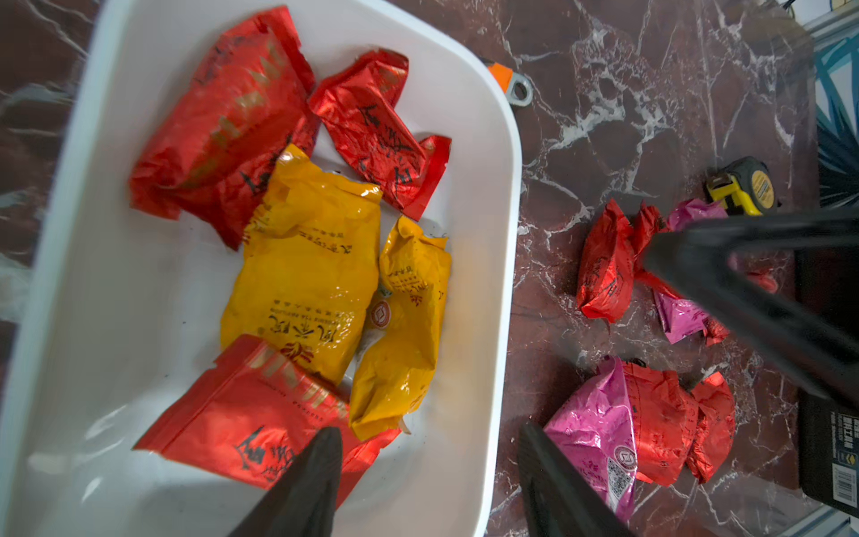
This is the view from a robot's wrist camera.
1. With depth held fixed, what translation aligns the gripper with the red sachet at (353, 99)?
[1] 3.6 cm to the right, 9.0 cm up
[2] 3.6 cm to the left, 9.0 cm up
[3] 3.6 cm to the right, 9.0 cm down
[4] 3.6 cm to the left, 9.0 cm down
[2]
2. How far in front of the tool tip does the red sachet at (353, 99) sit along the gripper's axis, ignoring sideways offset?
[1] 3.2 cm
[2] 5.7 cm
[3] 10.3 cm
[3]
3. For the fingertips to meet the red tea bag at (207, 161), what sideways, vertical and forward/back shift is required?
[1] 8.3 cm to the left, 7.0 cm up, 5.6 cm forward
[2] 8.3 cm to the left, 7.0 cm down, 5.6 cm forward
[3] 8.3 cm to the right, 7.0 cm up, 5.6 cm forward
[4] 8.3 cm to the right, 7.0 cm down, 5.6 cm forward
[1]
